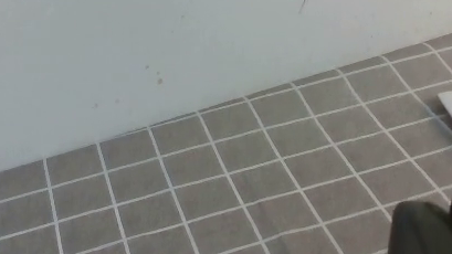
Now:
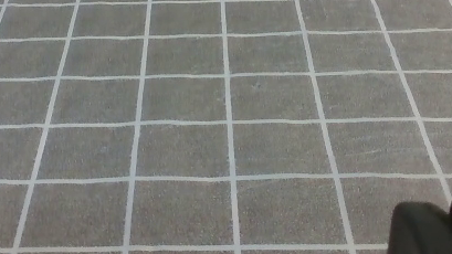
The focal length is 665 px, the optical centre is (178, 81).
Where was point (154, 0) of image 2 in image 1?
out of view
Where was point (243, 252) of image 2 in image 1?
out of view
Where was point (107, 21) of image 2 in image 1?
out of view
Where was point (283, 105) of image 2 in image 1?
out of view
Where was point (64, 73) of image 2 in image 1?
out of view
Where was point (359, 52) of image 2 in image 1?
out of view
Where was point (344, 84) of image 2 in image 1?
out of view
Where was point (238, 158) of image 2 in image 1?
out of view
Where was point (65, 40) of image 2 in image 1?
out of view
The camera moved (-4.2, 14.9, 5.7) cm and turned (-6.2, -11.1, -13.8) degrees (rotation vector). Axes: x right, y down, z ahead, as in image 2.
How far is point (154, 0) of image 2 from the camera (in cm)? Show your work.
Match in image 1: out of view, so can't triangulate
Depth: about 45.9 cm
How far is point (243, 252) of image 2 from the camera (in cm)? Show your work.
Match in image 1: out of view, so can't triangulate
Depth: about 29.6 cm
